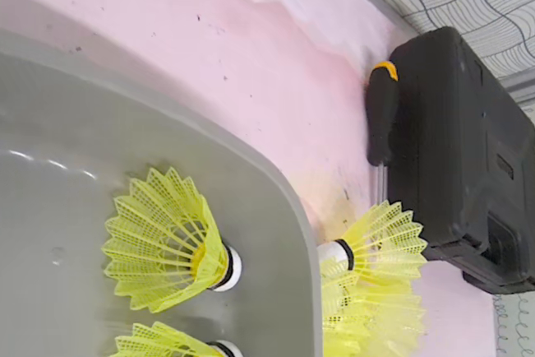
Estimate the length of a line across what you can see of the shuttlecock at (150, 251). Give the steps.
Actual size ≈ 6.0 cm
Opposite edges: (109, 277), (212, 215)
Apparent size = √((212 − 109)² + (277 − 215)²) = 120 px
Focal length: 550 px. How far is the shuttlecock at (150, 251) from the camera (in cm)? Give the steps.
Depth = focal length × actual size / apparent size = 550 × 6.0 / 120 = 27.5 cm
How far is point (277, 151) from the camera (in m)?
0.392
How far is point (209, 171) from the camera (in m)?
0.274
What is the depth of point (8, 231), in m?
0.243
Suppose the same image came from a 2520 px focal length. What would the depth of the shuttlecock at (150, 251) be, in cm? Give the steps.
Depth = focal length × actual size / apparent size = 2520 × 6.0 / 120 = 126.0 cm
